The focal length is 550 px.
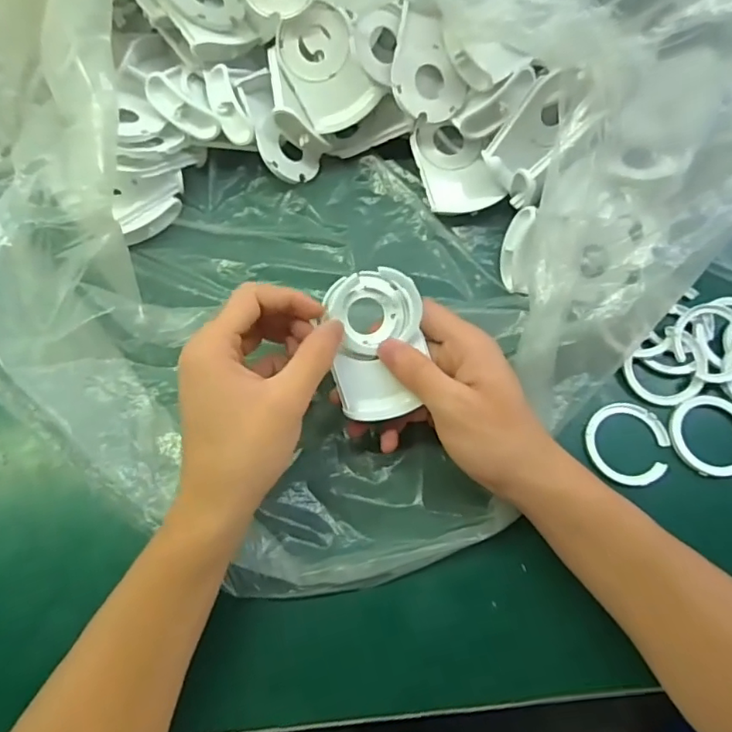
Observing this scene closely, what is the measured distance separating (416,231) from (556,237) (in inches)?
4.14

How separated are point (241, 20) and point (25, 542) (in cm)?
38.7

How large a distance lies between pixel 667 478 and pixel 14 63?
523 millimetres

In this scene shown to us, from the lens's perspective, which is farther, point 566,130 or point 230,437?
point 566,130

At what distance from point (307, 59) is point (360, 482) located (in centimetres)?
29.9

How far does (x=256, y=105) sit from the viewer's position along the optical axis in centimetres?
39.4

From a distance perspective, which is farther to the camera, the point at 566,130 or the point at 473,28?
the point at 566,130

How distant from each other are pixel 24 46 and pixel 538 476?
0.44 metres

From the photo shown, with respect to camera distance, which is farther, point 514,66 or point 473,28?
point 514,66

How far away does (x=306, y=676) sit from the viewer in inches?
12.95

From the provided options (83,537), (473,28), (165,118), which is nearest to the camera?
(473,28)

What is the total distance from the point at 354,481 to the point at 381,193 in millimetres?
217

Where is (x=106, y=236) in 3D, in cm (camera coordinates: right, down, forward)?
(-16.1, -8.1, 33.7)

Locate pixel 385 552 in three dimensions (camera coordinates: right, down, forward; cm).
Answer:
(1.1, 10.6, 32.2)

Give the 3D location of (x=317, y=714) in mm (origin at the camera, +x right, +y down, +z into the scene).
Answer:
(-28, 198, 322)

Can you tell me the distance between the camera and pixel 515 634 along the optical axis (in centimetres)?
32.5

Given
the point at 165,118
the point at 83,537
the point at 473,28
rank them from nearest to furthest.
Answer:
the point at 473,28 → the point at 83,537 → the point at 165,118

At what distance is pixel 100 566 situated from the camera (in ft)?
1.13

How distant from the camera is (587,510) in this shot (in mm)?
288

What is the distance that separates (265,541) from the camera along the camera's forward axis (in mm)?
327

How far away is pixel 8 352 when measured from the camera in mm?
330

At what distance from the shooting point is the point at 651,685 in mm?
303

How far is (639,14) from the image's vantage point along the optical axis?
373mm
